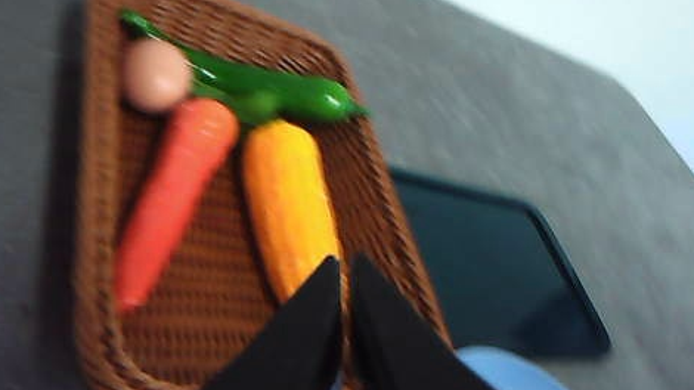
How much do the fingers need to go left or right to get in line with the corn near (288, 204) (mm)? Left 34 mm
How far is it from the fingertips to the carrot near (172, 198) (mm)? ~245 mm
How far forward along the tool axis does the basket near (107, 198) sit relative to the gripper's fingertips (mm)? ~159 mm
What is the lateral distance, with direction, from the gripper tips to the basket near (107, 198) (mm)? Left 107 mm
Which way is the peach near (157, 74) from the gripper, left or right? Left
How much do the fingers need to go left or right to get in line with the green vegetable near (260, 90) (mm)? Left 59 mm
Along the gripper's pointing direction, how far is the fingertip plane from the peach near (157, 74) (mm)? ~279 mm
tcp to the green vegetable near (260, 90) along the approach axis, how far
(in mm) ~321 mm
